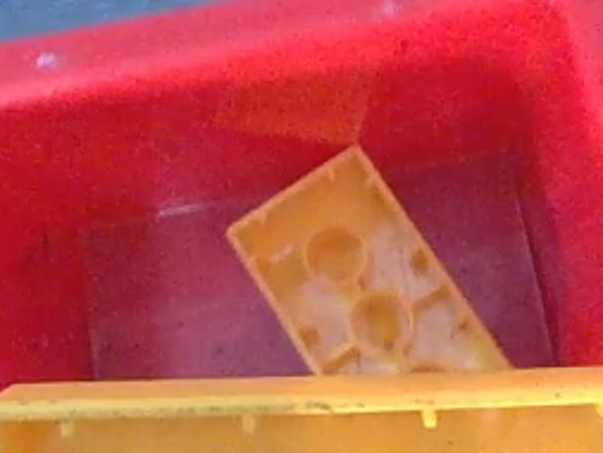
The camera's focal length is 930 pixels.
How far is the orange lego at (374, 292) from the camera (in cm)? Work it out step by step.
Real size ~ 3.2 cm
Edges: (296, 347), (431, 253)
Size in the image = sqrt((431 - 296)**2 + (347 - 253)**2) = 165 px
Depth = focal length * real size / size in the image = 930 * 3.2 / 165 = 18.0 cm
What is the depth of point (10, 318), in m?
0.165
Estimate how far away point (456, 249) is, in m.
0.204
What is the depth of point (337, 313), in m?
0.182
